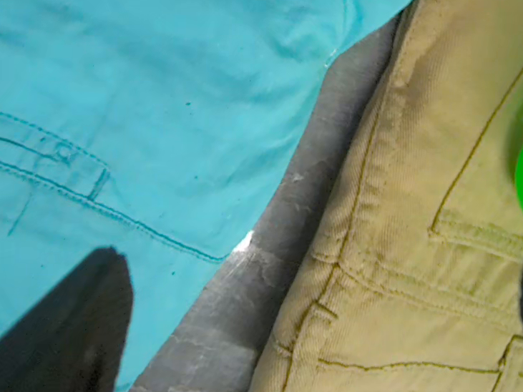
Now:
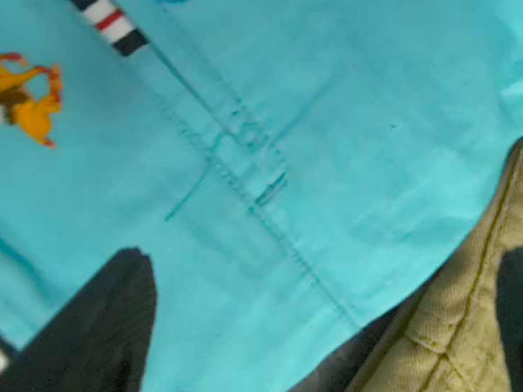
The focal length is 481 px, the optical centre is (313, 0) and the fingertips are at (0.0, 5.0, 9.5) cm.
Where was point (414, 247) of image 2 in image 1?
[240, 183]
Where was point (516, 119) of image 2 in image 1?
[307, 54]
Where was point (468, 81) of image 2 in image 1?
[241, 45]
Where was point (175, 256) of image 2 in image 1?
[29, 257]
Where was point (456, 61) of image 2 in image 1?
[224, 33]
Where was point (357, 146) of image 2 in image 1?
[159, 128]
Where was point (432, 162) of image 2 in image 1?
[234, 117]
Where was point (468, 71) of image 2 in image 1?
[237, 37]
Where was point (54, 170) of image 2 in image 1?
out of view
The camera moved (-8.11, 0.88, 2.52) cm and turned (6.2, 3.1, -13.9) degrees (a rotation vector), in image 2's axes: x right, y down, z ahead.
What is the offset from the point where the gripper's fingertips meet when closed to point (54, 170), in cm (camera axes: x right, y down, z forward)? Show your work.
In image 1: out of view, so can't triangulate
Estimated depth ≈ 11.8 cm
Right of the camera ≈ -6.4 cm
Down from the camera ≈ 3.9 cm
From the fingertips = (right, down, depth) − fingertips = (-6.4, 3.9, 11.8) − (0.0, 5.0, 9.5) = (-6.4, -1.1, 2.3) cm
Between the fingers? no
